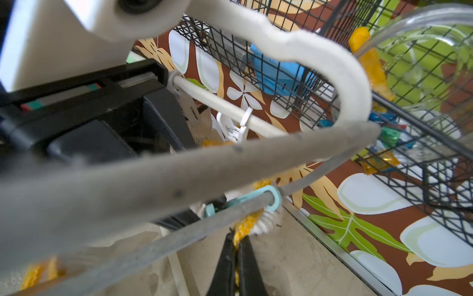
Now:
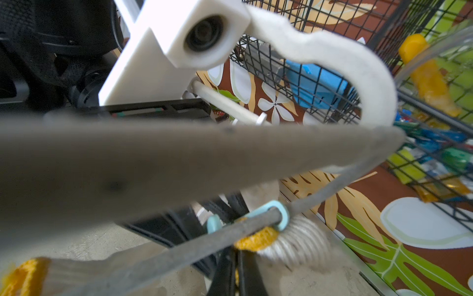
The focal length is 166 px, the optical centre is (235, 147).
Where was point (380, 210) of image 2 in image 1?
[337, 187]
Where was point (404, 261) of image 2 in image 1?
[355, 227]
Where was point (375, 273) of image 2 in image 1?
[334, 241]
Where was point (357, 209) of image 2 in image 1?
[319, 187]
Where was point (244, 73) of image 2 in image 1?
[211, 60]
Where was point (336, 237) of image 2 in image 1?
[302, 214]
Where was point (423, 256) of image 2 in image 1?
[369, 221]
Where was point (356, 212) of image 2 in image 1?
[318, 190]
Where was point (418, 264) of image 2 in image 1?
[366, 228]
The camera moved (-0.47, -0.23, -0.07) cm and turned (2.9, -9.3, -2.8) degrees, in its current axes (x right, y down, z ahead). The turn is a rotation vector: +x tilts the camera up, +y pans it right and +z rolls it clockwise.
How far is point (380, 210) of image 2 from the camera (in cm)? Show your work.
Match in image 1: (337, 187)
Lens distortion: small
With the camera's turn undone = (337, 187) rotated by (-2.9, 9.3, 2.8) degrees = (378, 208)
Disparity in x = 378 − 380 = -2 px, too small to triangulate
Depth ≈ 27.9 cm
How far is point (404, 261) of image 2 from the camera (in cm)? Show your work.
Match in image 1: (355, 227)
Lens distortion: small, but non-square pixels can throw off triangulation
Depth ≈ 28.4 cm
